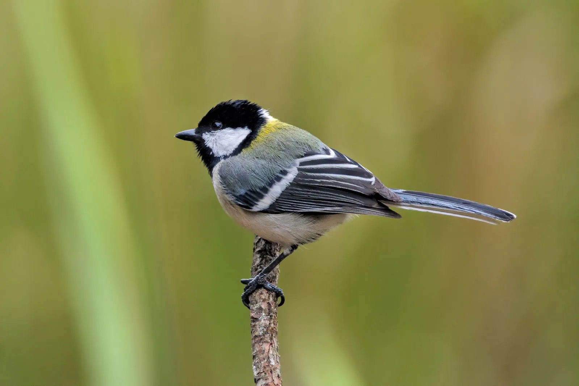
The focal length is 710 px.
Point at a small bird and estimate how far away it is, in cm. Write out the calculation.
Pixel: (297, 183)
Edge pixels: (177, 137), (513, 218)
Apparent span = sqrt((513 - 177)^2 + (218 - 137)^2) = 346 px
Actual span: about 12.7 cm
Depth = focal length * actual span / apparent span = 710 * 12.7 / 346 = 26.1 cm
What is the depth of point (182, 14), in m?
0.28
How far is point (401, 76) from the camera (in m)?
0.30
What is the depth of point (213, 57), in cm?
28.3
